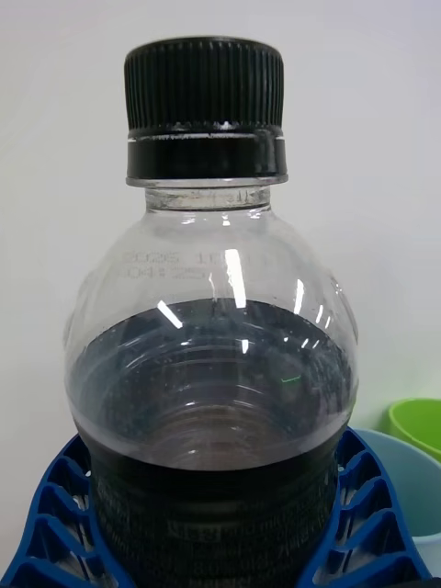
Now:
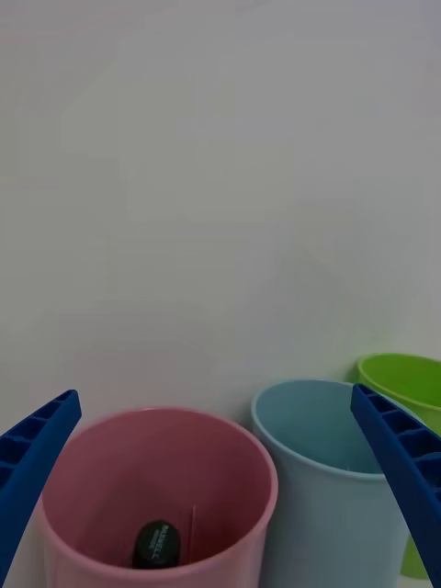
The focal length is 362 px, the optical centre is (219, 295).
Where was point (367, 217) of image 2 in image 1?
[390, 260]
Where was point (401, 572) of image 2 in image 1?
out of view
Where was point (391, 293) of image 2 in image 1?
[420, 334]
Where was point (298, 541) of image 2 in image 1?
out of view
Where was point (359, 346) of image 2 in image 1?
[388, 388]
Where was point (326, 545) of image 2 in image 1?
out of view
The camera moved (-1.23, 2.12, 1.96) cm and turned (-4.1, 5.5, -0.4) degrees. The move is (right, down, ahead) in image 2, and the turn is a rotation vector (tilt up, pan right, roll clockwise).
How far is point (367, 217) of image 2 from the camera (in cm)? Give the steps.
Same point in image 1: (390, 260)
Lens distortion: small
Without the rotation = (390, 260) rotated by (4.1, -5.5, 0.4) degrees = (351, 237)
Disparity in y = 237 − 217 = 20 px
Pixels from centre = 237 − 295 = -58 px
Depth = (focal length × move down − pixels from centre × move ahead) / disparity = (362 × 2.12 − (-58) × 1.96) / 20 = (767.44 − (-113.68)) / 20 = 881.12 / 20 = 44.1 cm
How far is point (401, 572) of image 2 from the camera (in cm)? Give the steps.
Same point in image 1: out of view, so can't triangulate
Depth by eye ≈ 42.7 cm
